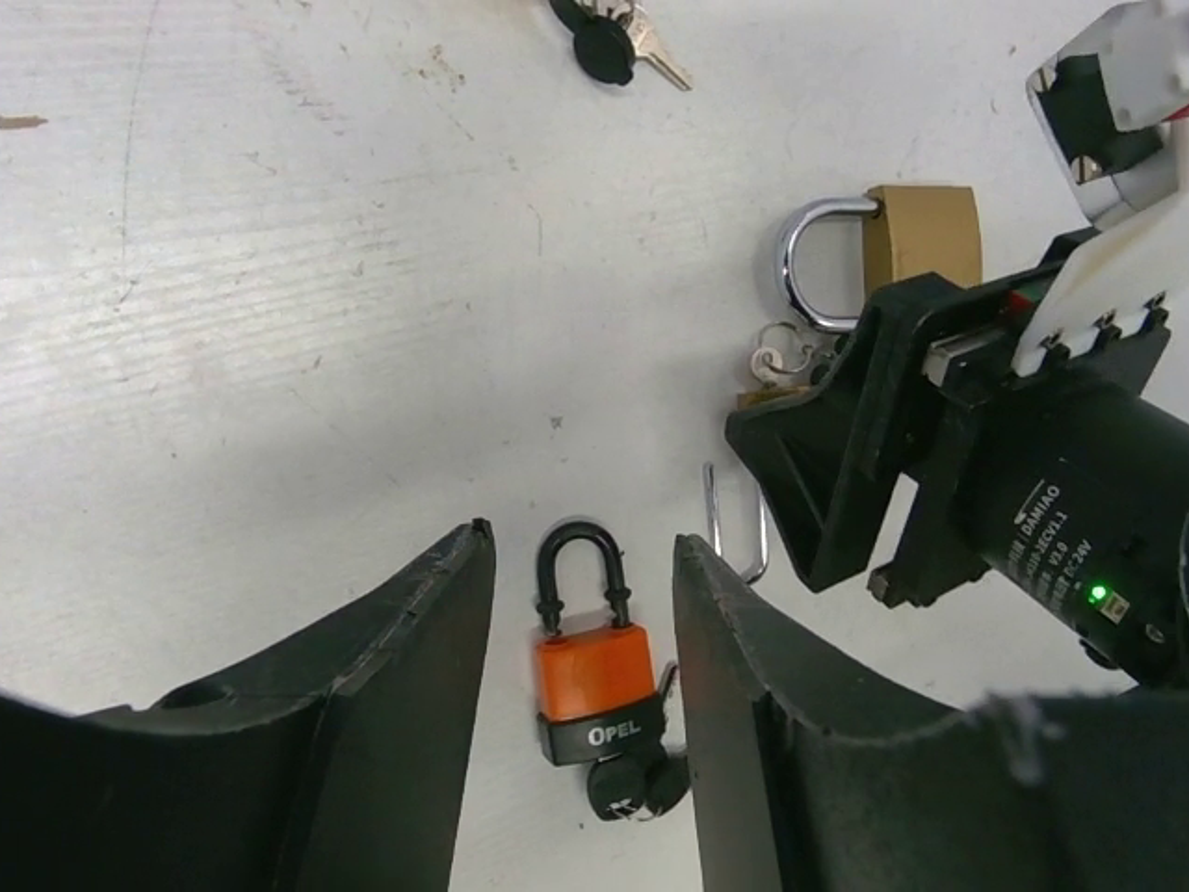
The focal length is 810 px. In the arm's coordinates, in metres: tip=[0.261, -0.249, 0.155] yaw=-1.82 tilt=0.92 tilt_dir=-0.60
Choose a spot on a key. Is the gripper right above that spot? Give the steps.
Key: pixel (647, 54)
Where the gripper would land: (428, 487)
Error right in the image ≈ 0.079 m
Error up in the image ≈ 0.160 m
Image right, in the arm's axes = (cos(yaw), sin(yaw)) = (cos(-1.82), sin(-1.82)) = (-0.247, -0.969)
Image up, in the arm's axes = (-sin(yaw), cos(yaw)) = (0.969, -0.247)
Move = error right * image right + error up * image up = 0.079 * (-0.247, -0.969) + 0.160 * (0.969, -0.247) = (0.136, -0.116) m
Target = tip + move = (0.261, -0.249) + (0.136, -0.116) = (0.397, -0.365) m
Length of the move = sqrt(0.136^2 + (-0.116)^2) = 0.179 m
Lined up (within 0.02 m)? 0.179 >= 0.02, so no
